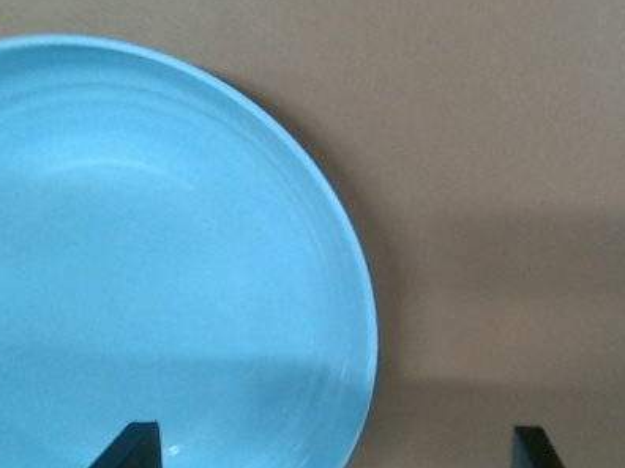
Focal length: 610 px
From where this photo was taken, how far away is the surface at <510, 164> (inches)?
8.2 in
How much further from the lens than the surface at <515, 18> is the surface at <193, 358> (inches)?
1.4 in
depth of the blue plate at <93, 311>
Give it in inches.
9.3 in
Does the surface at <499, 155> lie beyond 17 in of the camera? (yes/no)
no
